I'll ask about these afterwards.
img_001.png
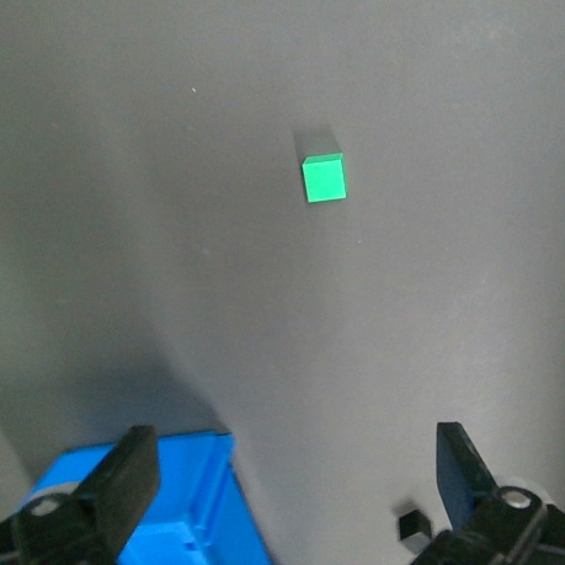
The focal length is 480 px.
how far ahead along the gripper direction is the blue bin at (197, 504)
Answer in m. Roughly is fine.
About 0.31 m, forward only.
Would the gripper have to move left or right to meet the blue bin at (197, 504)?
The blue bin at (197, 504)? left.
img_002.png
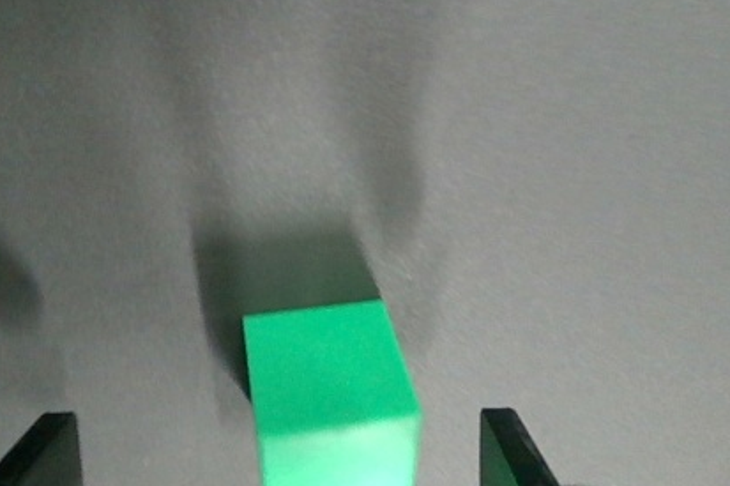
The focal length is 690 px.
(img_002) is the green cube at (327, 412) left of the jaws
no
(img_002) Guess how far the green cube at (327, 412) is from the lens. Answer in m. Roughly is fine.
0.14 m from the camera.
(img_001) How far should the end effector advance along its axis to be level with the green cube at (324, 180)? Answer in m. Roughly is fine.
Looks like 0.28 m.
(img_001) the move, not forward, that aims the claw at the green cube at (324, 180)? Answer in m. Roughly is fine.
The move is 0.01 m right and 0.12 m up.
